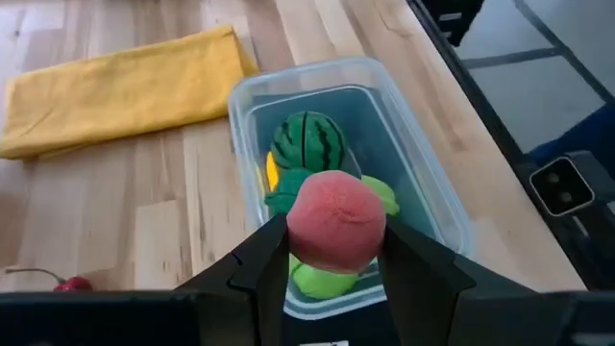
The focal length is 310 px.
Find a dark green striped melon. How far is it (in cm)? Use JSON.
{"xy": [308, 145], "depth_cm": 23.5}
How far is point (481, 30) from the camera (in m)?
1.80
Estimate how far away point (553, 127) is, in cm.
146.0
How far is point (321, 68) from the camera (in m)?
0.24
